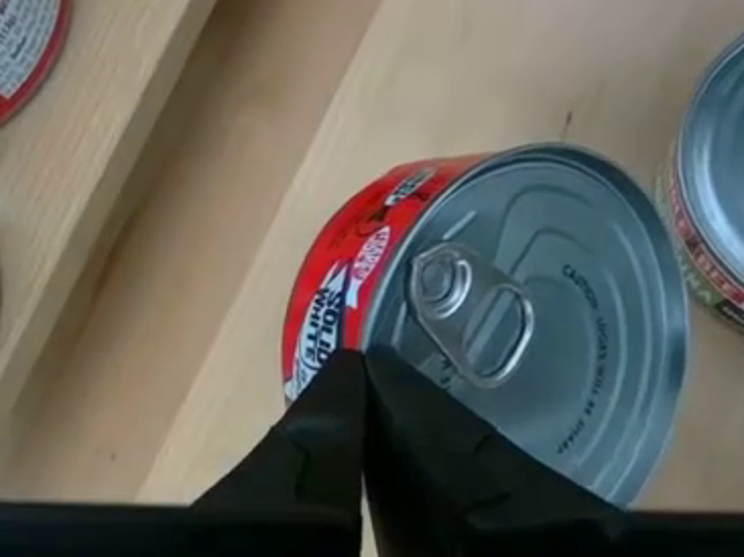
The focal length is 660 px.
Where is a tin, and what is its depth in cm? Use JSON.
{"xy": [490, 265], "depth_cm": 12.6}
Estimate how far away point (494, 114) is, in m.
0.210
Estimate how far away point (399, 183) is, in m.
0.134
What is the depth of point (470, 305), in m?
0.124
